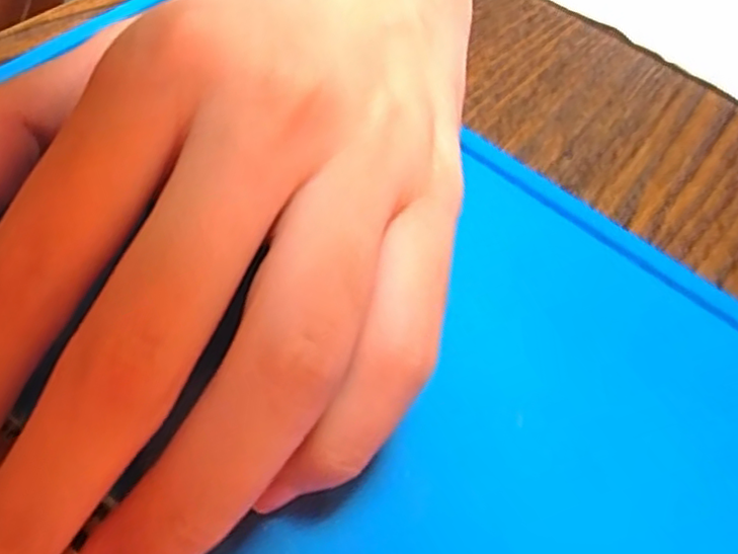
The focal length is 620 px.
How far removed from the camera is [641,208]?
0.552 ft

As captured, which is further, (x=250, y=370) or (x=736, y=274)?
(x=736, y=274)

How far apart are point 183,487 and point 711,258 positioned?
13.3 cm

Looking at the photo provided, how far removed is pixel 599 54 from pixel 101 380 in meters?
0.178

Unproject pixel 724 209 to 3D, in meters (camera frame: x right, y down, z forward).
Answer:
(0.083, -0.018, 0.173)

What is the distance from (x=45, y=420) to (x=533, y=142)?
5.38 inches

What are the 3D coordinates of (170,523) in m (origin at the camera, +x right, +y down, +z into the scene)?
(-0.026, 0.031, 0.082)

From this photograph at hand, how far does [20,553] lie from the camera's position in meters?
0.080

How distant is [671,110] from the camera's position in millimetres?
190

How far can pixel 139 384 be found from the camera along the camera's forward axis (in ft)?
0.253

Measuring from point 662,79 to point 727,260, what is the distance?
6.4 cm

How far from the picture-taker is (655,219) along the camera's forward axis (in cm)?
16.7

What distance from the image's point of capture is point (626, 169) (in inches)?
6.81

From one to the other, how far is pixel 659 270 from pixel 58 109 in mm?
132

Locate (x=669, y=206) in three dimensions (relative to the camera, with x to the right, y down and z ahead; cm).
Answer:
(7.0, -1.9, 17.0)

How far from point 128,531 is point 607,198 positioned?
0.438 ft

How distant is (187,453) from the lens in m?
0.082

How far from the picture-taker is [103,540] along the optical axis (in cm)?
8.6

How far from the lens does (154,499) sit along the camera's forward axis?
8.3 centimetres
